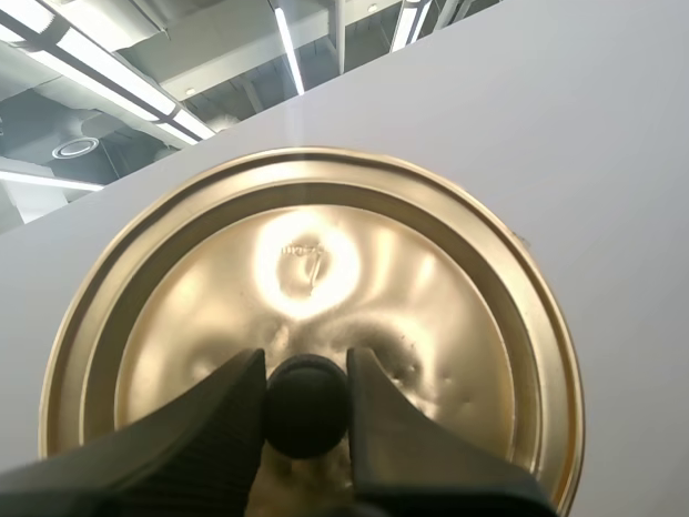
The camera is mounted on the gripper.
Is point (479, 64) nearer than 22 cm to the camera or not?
No.
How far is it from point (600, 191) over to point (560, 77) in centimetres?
9.2
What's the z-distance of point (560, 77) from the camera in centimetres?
31.2
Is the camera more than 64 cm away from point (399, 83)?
No.
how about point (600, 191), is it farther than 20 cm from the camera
Yes.
